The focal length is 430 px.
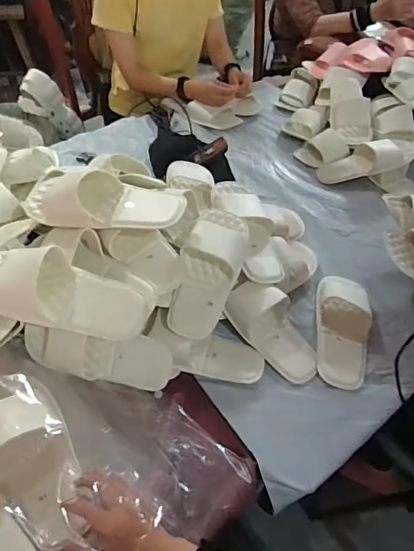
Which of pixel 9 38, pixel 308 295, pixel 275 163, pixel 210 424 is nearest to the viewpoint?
pixel 210 424

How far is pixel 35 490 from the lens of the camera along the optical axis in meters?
0.537

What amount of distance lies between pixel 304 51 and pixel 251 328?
0.961 metres

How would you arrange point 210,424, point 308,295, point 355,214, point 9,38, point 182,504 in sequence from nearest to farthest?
point 182,504
point 210,424
point 308,295
point 355,214
point 9,38

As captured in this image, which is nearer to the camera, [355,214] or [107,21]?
[355,214]

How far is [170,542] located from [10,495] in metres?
0.202

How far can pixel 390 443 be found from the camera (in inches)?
31.39

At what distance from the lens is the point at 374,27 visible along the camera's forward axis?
54.57 inches

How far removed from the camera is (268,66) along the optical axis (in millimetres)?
1663

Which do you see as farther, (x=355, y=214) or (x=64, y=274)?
(x=355, y=214)

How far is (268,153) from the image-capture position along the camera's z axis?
3.453 ft

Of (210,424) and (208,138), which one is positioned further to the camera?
(208,138)

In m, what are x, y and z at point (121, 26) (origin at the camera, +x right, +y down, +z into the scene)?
(-0.232, -0.679, 1.171)

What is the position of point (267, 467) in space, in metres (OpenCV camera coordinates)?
(0.084, 0.266, 0.597)

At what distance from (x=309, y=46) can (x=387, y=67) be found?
0.293m

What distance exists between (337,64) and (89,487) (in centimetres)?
116.4

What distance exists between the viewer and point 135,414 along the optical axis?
0.613 meters

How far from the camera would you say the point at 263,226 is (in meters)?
0.787

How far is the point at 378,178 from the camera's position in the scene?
101.2cm

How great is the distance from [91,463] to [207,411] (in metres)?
0.174

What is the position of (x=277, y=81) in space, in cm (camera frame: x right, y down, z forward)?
(21.0, -58.2, 128.8)

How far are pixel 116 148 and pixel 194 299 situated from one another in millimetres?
559

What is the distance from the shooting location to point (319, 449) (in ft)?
2.050
